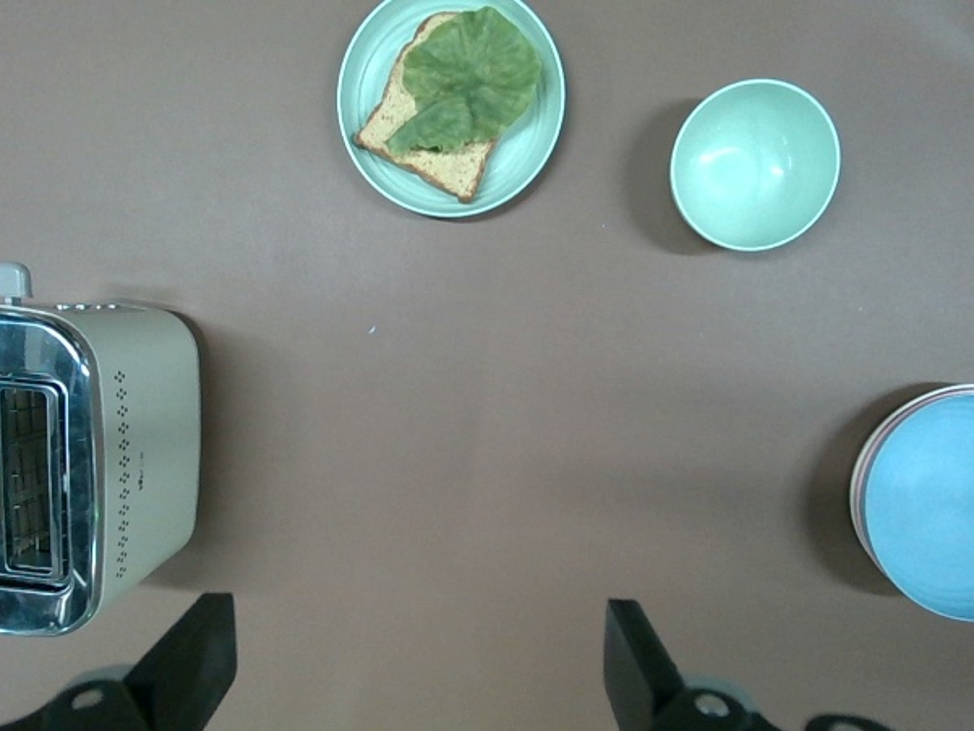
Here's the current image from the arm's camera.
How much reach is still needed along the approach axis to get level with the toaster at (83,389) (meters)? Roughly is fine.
Looks like 0.28 m.

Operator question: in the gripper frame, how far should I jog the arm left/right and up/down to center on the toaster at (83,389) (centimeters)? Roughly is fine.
It's 26 cm to the left and 4 cm up in the gripper's frame.

